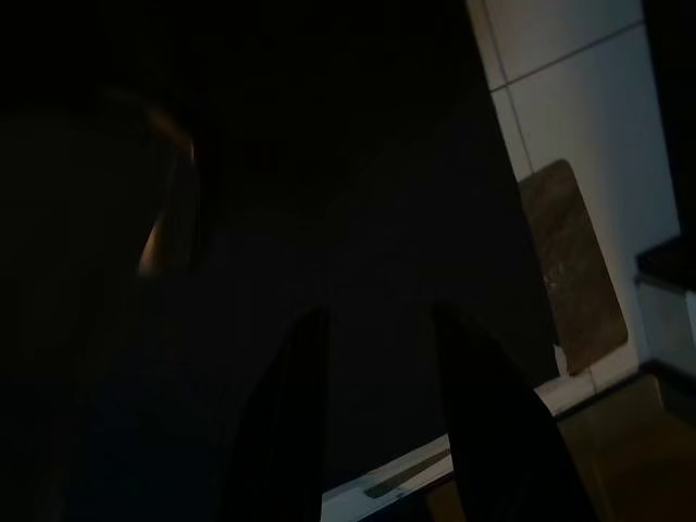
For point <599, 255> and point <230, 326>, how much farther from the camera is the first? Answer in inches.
roughly 9.5 inches
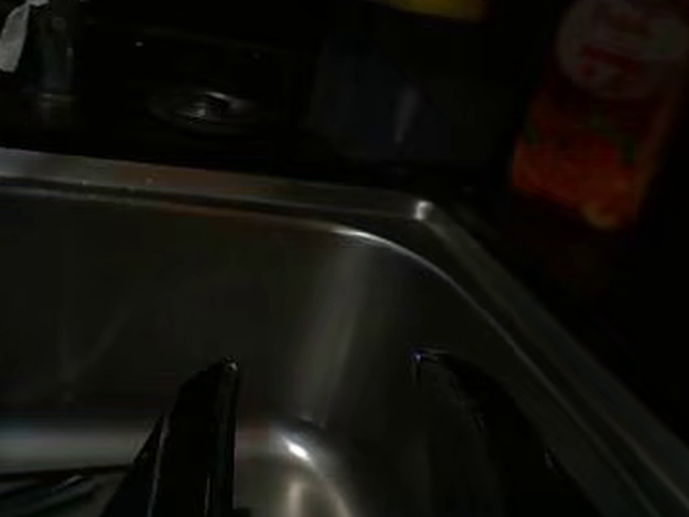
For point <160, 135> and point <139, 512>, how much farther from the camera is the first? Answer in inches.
roughly 17.3 inches
